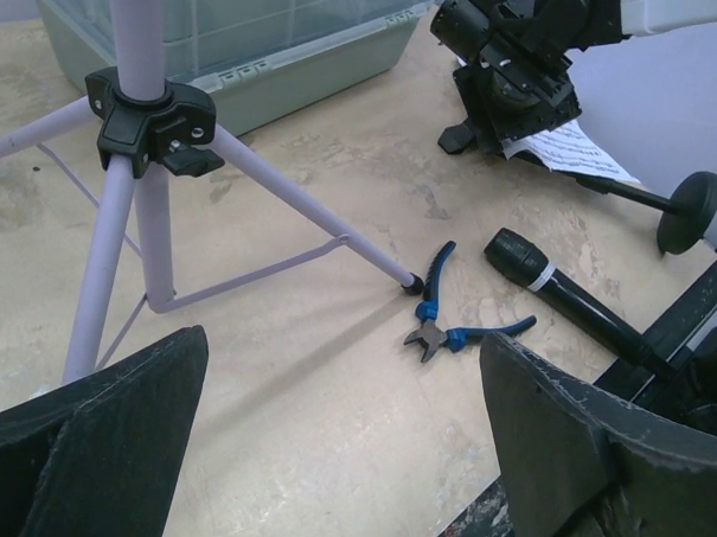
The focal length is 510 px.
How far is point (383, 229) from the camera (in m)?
0.558
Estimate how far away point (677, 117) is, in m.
0.734
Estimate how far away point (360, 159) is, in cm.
61.4
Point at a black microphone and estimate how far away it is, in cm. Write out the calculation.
Pixel: (517, 257)
Edges: (491, 239), (672, 375)
Size in pixels = sqrt((672 - 491)**2 + (375 - 239)**2) = 226 px
Physical size ~ 23.8 cm
Distance = focal length * physical size / size in pixels = 510 * 23.8 / 226 = 53.7 cm
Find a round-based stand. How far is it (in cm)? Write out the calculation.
Pixel: (684, 223)
Edges: (671, 253), (707, 171)
Size in pixels = sqrt((707 - 671)**2 + (253 - 171)**2) = 90 px
Physical size ~ 10.7 cm
Distance = focal length * physical size / size in pixels = 510 * 10.7 / 90 = 60.6 cm
